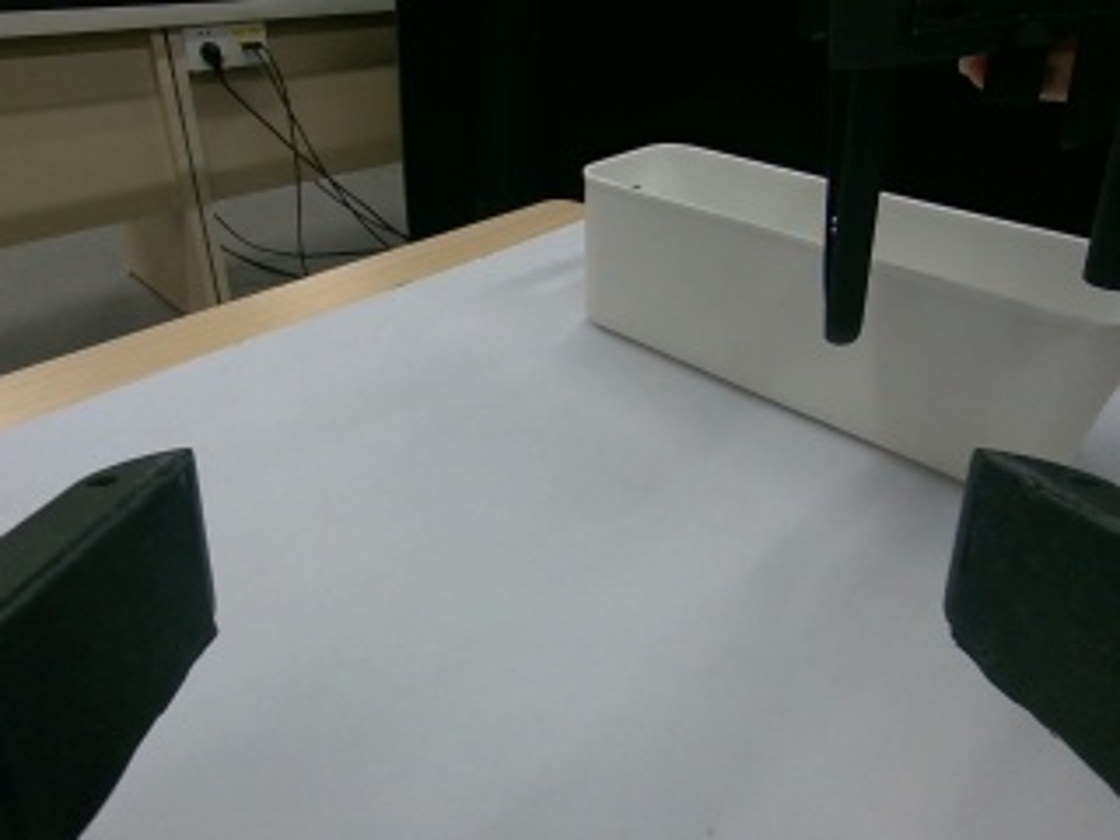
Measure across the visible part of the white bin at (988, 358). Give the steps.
True size ≈ 25.8 cm
Opposite edges: (587, 255), (1118, 382)
Apparent size = √((1118 - 587)² + (382 - 255)²) = 546 px
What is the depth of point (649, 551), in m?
0.32
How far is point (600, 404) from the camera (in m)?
0.41
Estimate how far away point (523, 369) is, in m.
0.44
